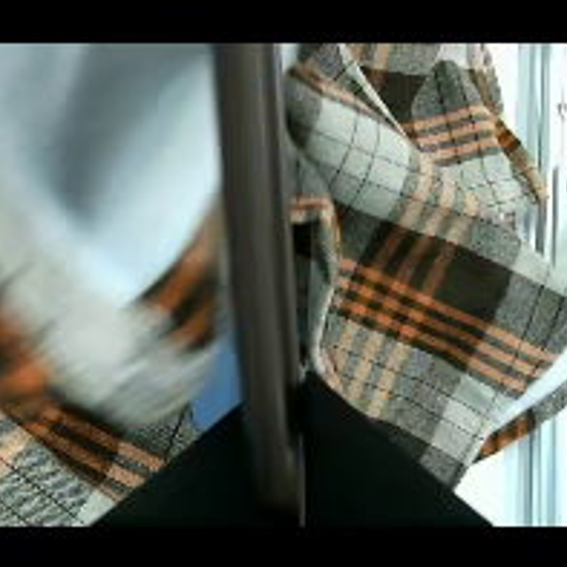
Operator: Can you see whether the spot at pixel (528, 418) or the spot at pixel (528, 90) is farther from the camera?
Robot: the spot at pixel (528, 90)
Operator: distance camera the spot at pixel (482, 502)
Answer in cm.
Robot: 39.8 centimetres
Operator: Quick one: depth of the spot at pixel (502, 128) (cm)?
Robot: 39.7 centimetres
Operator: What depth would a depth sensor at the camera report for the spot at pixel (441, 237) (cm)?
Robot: 34.1 centimetres
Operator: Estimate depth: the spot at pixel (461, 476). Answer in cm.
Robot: 36.6 centimetres
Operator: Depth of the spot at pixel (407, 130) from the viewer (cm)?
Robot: 37.4 centimetres
